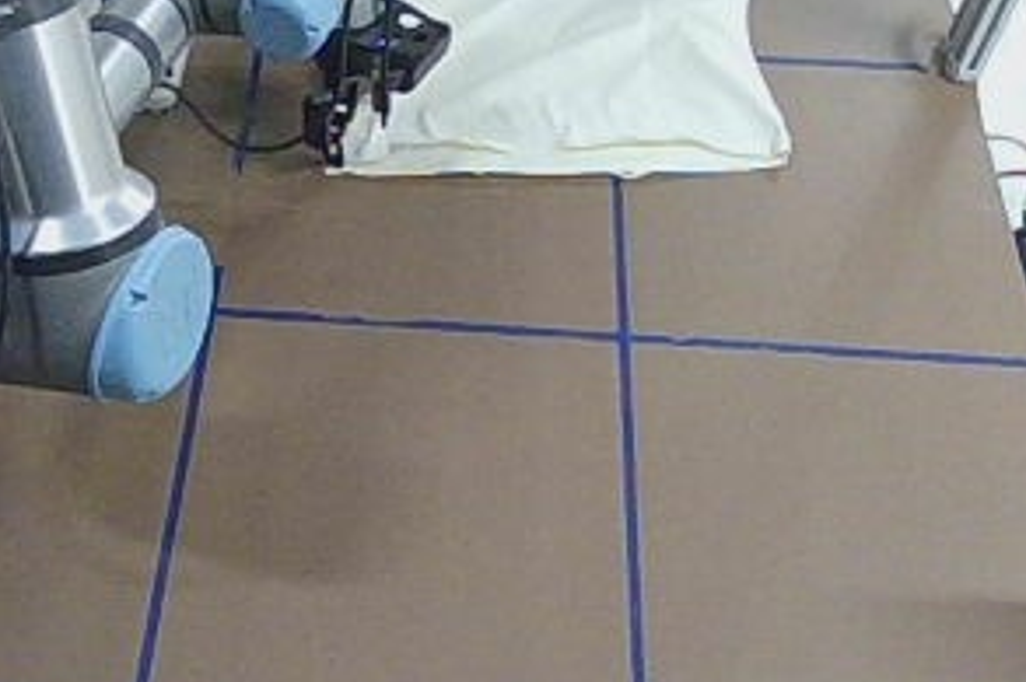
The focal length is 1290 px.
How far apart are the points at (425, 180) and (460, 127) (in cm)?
8.3
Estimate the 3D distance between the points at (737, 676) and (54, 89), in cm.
69.5
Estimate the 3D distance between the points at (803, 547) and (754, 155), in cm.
45.3
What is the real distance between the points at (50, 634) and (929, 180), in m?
0.985
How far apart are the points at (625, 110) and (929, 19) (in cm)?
39.9
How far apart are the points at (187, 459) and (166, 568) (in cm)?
10.7
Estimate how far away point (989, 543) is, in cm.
111.1
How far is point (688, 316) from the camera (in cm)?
125.0
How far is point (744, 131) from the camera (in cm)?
138.0
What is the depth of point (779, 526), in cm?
111.8
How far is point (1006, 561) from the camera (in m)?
1.100
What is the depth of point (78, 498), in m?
1.132
